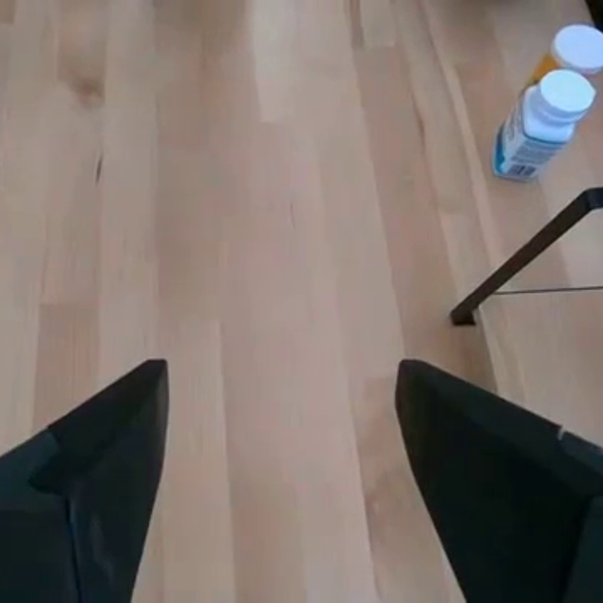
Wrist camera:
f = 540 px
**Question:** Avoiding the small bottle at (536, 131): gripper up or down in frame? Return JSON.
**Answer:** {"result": "down"}

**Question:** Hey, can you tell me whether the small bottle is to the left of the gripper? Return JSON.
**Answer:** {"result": false}

